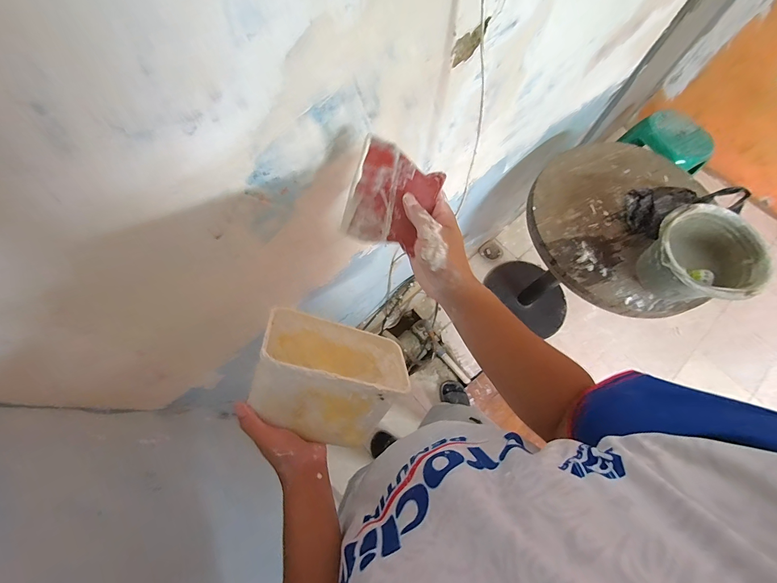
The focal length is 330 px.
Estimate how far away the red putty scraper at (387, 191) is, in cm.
40.5
